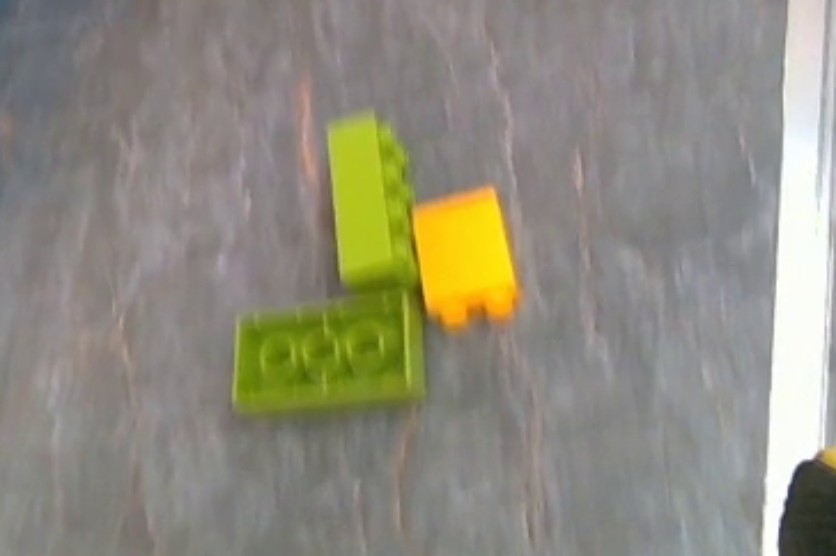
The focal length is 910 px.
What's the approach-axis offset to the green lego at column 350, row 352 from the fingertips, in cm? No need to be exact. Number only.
18
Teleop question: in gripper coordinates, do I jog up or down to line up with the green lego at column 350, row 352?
down
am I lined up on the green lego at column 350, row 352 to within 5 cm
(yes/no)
no
